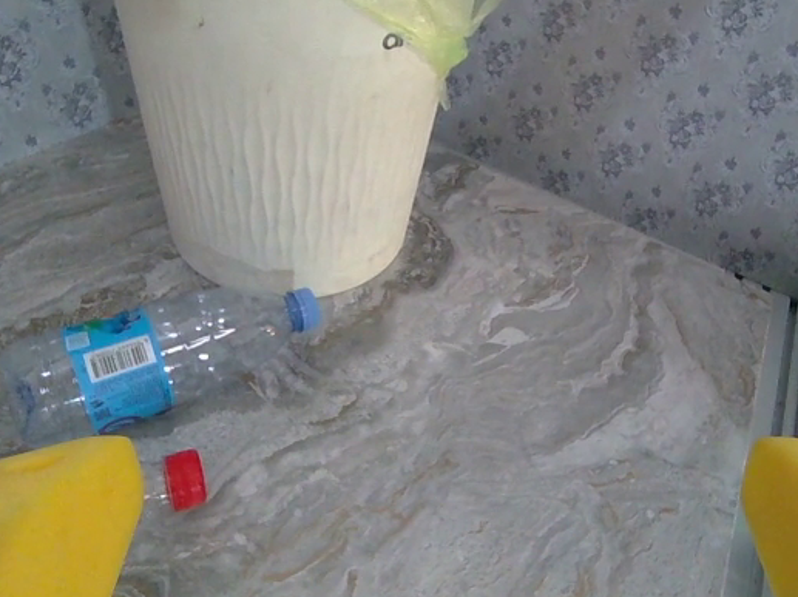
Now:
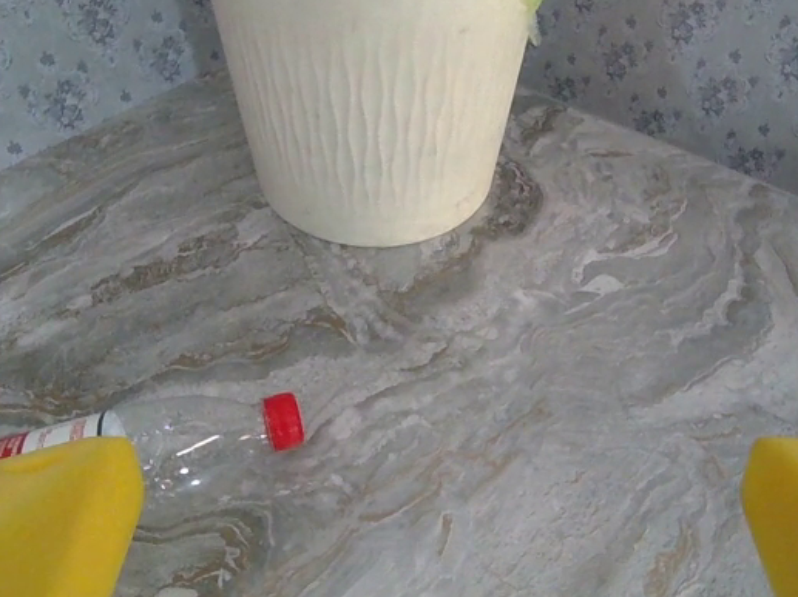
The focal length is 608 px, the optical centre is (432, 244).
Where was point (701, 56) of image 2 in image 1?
[600, 122]
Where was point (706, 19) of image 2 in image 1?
[603, 90]
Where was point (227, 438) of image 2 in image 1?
hidden
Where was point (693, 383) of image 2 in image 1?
[591, 431]
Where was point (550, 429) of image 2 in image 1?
[456, 480]
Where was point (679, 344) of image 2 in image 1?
[579, 394]
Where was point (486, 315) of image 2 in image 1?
[396, 367]
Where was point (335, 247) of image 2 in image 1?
[247, 300]
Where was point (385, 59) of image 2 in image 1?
[299, 120]
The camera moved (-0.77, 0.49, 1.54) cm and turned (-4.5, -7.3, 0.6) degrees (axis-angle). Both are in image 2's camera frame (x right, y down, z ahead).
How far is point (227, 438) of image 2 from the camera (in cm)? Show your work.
Match in image 1: hidden, so can't triangulate
Estimated depth: about 38.0 cm
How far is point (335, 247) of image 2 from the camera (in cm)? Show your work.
Match in image 1: (247, 300)
Lens distortion: small
With the camera's turn undone = (247, 300) rotated by (4.5, 7.3, -0.6) degrees = (330, 253)
Shift in y = 253 - 247 = 6 px, too small to triangulate
Estimated depth: about 50.4 cm
